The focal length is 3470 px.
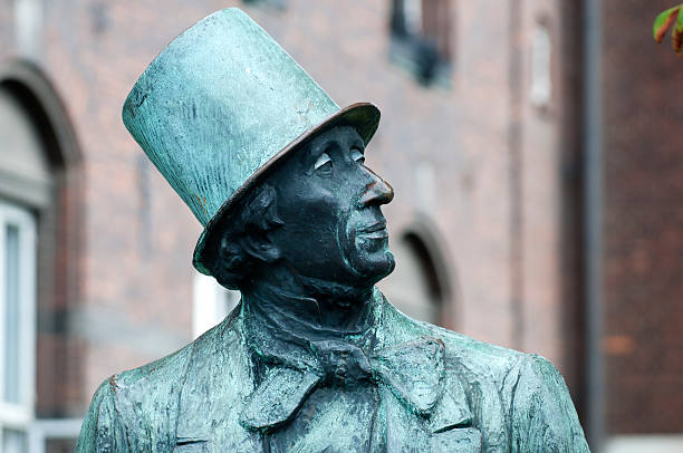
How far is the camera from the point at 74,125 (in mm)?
23131

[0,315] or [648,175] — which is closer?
[0,315]

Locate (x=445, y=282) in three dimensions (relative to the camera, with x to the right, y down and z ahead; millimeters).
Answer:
(1013, 547, 33735)

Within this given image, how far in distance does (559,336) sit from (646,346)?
3.56ft

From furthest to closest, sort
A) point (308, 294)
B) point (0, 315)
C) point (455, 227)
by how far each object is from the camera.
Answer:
point (455, 227) → point (0, 315) → point (308, 294)

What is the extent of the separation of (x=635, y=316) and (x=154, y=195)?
15.6 meters

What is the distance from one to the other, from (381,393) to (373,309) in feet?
0.70

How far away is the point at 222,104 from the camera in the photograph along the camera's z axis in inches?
267

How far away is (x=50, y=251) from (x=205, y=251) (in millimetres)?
16452

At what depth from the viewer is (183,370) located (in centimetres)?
683

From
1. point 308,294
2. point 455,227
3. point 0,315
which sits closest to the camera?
point 308,294

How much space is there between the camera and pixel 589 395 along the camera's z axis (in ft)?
128

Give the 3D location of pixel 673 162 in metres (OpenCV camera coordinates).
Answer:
(3.76, -0.73, 39.29)

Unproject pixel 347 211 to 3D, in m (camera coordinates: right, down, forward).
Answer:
(0.01, -0.03, 6.70)

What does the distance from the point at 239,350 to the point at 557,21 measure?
32.5 meters

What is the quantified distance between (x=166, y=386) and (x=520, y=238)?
2994cm

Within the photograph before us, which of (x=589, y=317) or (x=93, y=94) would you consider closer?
(x=93, y=94)

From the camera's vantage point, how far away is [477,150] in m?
35.4

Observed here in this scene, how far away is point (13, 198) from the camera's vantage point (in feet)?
74.3

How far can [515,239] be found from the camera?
3661cm

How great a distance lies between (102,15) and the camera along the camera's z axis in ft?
77.6

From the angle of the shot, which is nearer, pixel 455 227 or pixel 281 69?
pixel 281 69

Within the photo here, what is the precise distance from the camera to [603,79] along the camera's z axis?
1573 inches
